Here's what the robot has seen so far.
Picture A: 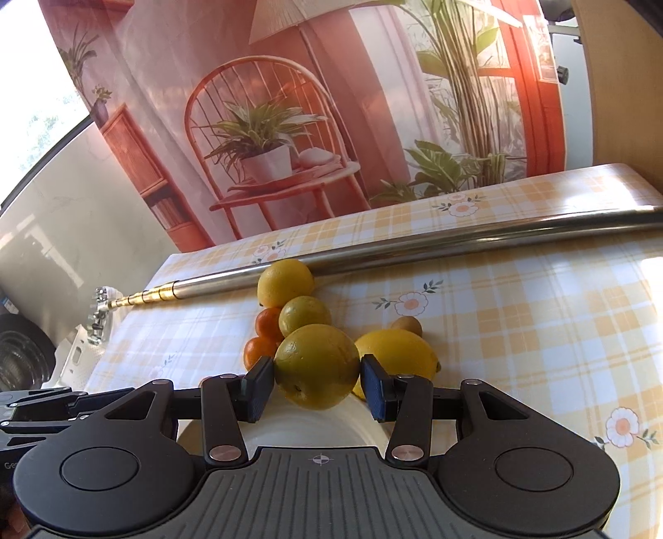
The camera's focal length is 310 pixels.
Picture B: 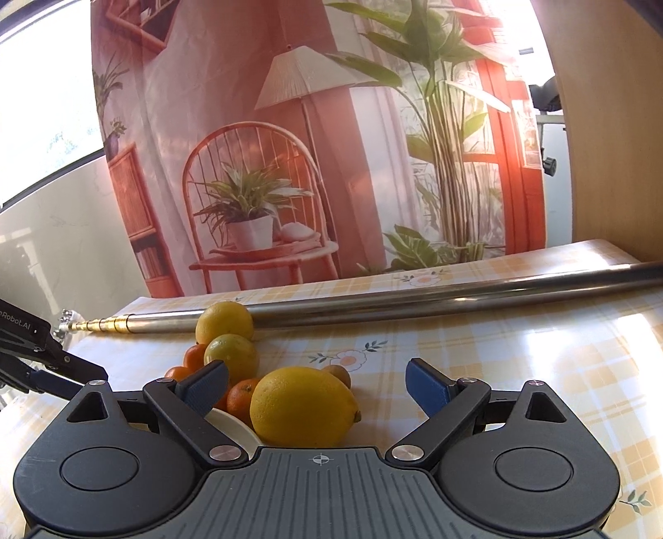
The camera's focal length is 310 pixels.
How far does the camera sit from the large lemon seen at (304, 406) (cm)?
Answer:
15.8 centimetres
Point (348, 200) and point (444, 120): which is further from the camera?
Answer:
Point (348, 200)
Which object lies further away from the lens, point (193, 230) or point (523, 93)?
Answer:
Point (193, 230)
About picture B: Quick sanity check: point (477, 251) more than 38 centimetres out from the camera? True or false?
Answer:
True
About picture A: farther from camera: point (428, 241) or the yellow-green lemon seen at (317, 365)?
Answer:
Point (428, 241)
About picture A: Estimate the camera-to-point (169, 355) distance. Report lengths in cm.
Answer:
36.9 centimetres
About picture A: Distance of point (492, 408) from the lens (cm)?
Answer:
7.7 centimetres
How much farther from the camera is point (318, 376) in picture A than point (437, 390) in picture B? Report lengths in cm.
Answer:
2.3 centimetres
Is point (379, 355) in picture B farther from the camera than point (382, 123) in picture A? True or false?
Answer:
False
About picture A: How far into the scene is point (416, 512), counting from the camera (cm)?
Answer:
4.1 centimetres
